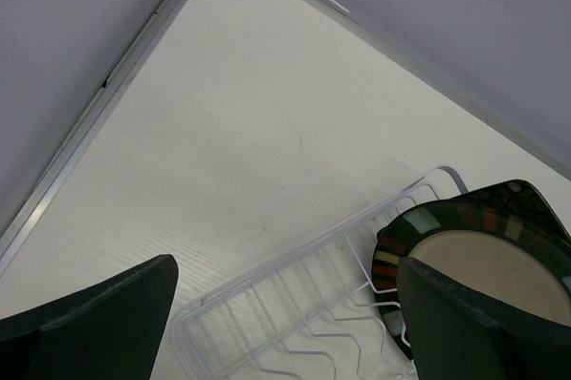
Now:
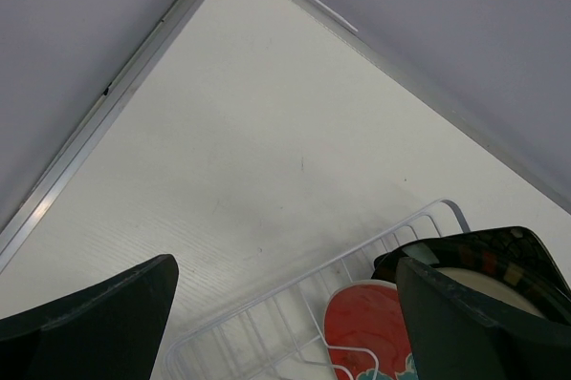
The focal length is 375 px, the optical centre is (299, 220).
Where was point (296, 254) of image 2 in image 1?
[299, 231]
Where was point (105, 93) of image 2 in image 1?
[104, 85]
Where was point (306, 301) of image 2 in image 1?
[311, 277]
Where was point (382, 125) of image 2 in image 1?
[378, 102]
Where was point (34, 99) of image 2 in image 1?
[35, 88]
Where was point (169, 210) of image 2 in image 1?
[172, 193]
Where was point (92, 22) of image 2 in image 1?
[85, 11]
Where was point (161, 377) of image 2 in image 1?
[172, 355]
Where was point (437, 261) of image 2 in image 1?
[438, 225]
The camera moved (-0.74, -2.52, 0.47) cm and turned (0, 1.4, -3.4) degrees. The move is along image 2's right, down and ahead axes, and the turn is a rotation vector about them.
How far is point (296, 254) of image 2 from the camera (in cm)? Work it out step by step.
Same point in image 1: (299, 231)
Lens distortion: small
Without the rotation = (299, 231) rotated by (0, -1.4, 3.4) degrees = (289, 231)
Disparity in y = 231 - 254 = -23 px
Pixels from centre = 231 - 220 = 11 px
Depth = (focal length * move down - pixels from centre * move ahead) / disparity = (375 * (-2.52) - 11 * 0.47) / (-23) = (-945 - 5.17) / (-23) = -950.17 / (-23) = 41.3 cm
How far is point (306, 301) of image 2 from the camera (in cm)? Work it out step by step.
Same point in image 1: (311, 277)
Lens distortion: small
Without the rotation = (311, 277) rotated by (0, -1.4, 3.4) degrees = (298, 277)
Disparity in y = 277 - 301 = -24 px
Pixels from centre = 277 - 220 = 57 px
Depth = (focal length * move down - pixels from centre * move ahead) / disparity = (375 * (-2.52) - 57 * 0.47) / (-24) = (-945 - 26.79) / (-24) = -971.79 / (-24) = 40.5 cm
